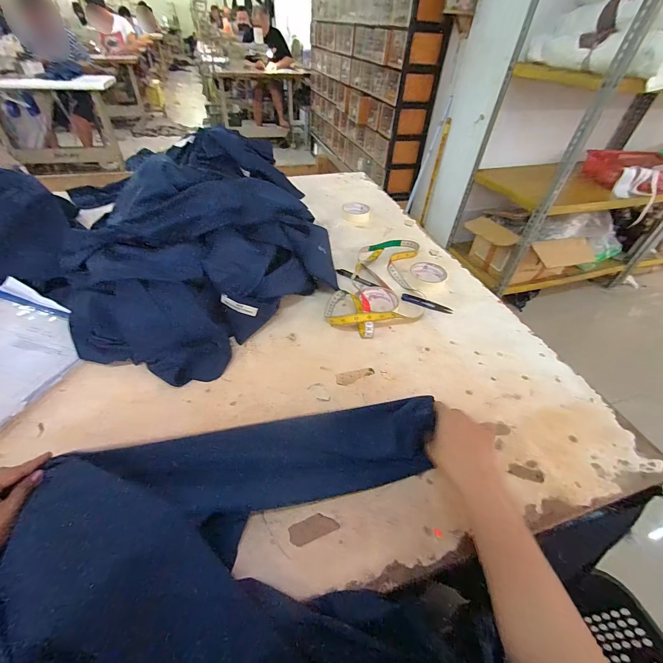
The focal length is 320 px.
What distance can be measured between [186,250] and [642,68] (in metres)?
1.55

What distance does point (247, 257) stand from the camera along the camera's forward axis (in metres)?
0.57

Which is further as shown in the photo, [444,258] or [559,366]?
[444,258]

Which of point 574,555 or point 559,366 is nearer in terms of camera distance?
point 574,555

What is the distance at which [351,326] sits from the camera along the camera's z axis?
0.61 meters

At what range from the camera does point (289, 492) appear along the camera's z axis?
0.40m

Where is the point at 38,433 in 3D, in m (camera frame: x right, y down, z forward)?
(-0.399, 0.139, 0.437)

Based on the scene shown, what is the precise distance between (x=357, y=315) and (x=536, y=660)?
0.46 m

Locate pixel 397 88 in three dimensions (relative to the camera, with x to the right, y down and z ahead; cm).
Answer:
(38.0, -140.3, 185.1)

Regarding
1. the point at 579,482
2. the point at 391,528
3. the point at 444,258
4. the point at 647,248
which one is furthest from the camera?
the point at 647,248

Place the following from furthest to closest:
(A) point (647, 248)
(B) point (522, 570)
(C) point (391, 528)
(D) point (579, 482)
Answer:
(A) point (647, 248) → (D) point (579, 482) → (C) point (391, 528) → (B) point (522, 570)

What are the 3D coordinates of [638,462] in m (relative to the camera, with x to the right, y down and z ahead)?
(0.424, 0.180, 0.443)

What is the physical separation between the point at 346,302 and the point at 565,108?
1.29 meters

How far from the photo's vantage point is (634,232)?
1.83m

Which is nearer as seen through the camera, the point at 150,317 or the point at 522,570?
the point at 522,570

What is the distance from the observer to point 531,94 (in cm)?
134.1

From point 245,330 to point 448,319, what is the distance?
39.0 cm

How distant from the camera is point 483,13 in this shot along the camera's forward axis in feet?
4.93

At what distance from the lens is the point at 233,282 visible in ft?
1.80

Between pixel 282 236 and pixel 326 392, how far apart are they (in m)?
0.30

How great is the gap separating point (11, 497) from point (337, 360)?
0.43m

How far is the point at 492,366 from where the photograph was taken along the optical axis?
55.8cm

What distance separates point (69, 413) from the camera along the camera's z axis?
46.0cm
